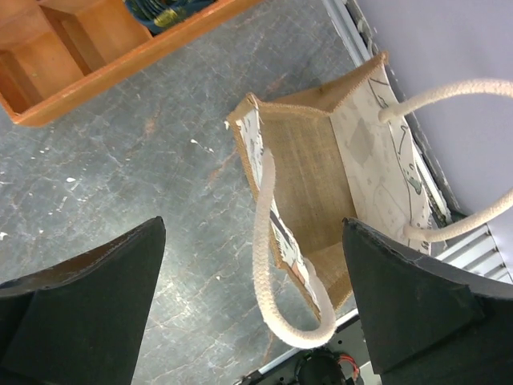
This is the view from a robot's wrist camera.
Please estimate how far the bag located at (337,136) lies ahead of the gripper tips along its pointing axis.
Options: 15.3cm | 23.5cm
23.5cm

Measure the sideways offset of the bag located at (337,136) from the jaws.
Options: left: 11.0cm | right: 11.0cm
right: 11.0cm

